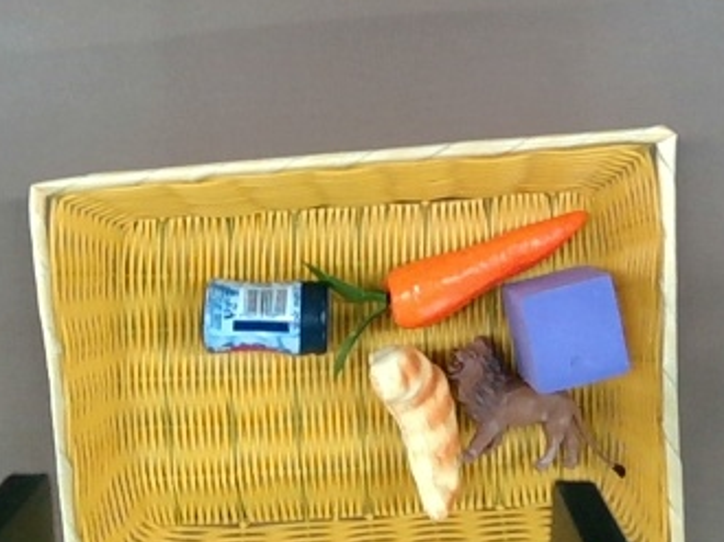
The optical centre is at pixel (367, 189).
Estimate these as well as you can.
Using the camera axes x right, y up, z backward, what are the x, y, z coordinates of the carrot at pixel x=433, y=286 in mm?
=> [41, -61, -534]
